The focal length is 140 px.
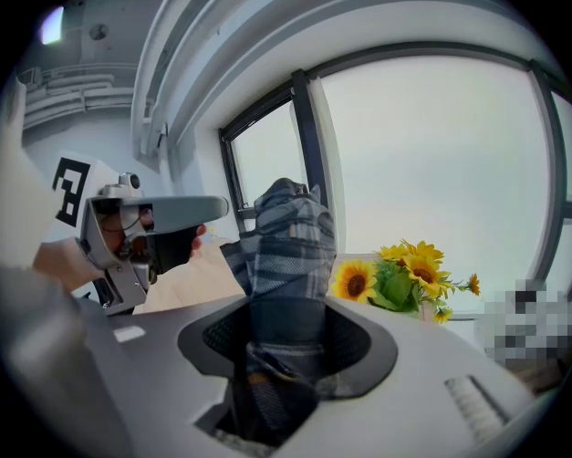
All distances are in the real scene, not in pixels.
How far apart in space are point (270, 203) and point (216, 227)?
1.22 m

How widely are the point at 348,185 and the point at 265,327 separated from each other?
827 mm

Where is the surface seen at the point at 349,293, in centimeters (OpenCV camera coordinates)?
(10.1, 10.3, 19.6)

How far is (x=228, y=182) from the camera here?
48.85 inches

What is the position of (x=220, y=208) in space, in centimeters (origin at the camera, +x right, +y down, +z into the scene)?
(-6.7, -2.1, 13.1)

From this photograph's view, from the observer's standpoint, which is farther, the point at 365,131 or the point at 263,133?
the point at 263,133

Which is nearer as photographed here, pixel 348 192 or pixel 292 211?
pixel 292 211

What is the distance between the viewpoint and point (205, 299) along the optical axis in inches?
15.55

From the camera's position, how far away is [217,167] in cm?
114.4

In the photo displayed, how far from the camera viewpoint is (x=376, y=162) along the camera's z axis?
1.991 ft

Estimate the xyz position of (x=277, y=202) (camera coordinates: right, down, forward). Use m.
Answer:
(-0.006, -0.019, 0.097)

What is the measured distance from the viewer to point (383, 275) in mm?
189

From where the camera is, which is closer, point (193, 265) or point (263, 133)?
point (193, 265)

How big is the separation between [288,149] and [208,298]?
0.97 m

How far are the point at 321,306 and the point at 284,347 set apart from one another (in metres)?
0.04

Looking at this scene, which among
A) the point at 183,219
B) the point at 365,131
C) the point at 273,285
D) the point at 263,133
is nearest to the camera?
the point at 273,285

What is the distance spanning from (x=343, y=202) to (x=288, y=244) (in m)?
0.80

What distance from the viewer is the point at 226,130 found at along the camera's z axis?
1.08 m

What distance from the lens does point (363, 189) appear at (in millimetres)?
696

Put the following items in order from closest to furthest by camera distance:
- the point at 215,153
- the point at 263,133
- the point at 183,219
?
1. the point at 183,219
2. the point at 263,133
3. the point at 215,153

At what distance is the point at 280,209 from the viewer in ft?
0.31

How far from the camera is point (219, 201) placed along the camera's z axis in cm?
12.8

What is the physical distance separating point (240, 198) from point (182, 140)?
973 millimetres
